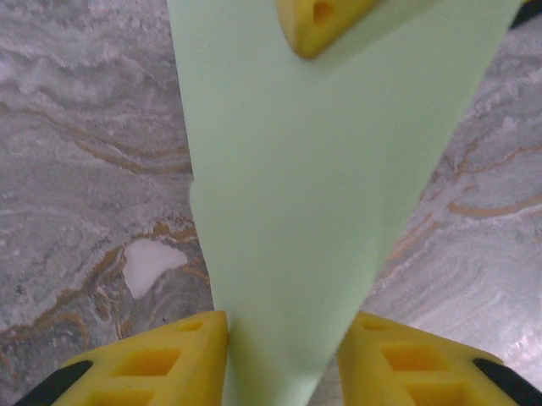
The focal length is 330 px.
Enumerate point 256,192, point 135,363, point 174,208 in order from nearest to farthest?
point 135,363 → point 256,192 → point 174,208

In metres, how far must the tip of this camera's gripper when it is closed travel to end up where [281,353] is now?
0.008

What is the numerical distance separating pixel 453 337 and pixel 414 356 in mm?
44

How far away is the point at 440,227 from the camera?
0.113m

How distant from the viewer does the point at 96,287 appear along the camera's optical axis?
0.111m

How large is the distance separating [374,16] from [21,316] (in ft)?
0.444

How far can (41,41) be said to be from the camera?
13.9 cm

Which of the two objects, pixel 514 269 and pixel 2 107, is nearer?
pixel 514 269

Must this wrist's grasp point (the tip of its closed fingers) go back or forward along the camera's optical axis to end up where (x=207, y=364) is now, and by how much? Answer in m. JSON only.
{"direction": "back", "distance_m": 0.023}

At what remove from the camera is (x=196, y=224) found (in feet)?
0.381

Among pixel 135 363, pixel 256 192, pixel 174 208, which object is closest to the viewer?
pixel 135 363

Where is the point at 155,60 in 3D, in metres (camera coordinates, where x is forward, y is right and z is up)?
(0.135, -0.049, 0.059)

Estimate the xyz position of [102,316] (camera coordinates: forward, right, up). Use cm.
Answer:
(10.9, -5.7, -3.7)

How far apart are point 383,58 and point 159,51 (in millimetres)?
102

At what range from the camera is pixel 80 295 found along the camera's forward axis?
11.1cm

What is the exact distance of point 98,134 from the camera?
12.7 cm

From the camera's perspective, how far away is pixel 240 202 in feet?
0.335

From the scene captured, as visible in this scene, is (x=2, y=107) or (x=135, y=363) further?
(x=2, y=107)

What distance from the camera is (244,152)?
0.102m

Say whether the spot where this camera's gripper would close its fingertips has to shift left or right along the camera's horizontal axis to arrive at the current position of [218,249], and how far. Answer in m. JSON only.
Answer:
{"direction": "left", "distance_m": 0.020}

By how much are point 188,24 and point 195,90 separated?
2.8 cm

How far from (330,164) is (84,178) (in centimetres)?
9.3

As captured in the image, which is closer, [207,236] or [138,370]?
[138,370]

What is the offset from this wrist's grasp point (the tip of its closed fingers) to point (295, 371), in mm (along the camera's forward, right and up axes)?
(-10, 4, -7)

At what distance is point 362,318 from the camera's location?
0.082m

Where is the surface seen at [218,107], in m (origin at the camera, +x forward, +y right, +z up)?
(0.113, -0.019, 0.032)

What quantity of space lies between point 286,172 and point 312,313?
37mm
